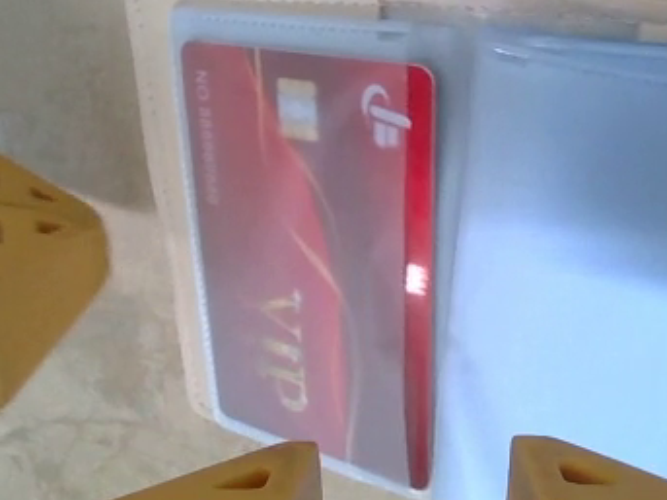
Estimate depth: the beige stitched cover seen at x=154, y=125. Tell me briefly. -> Roughly 176 millimeters.
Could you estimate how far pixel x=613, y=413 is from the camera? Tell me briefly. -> 123 millimeters.
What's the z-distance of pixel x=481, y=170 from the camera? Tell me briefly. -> About 123 millimeters.
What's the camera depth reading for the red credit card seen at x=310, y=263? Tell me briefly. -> The red credit card seen at x=310, y=263 sits about 153 millimeters away.
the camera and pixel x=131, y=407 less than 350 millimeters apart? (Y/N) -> Y.
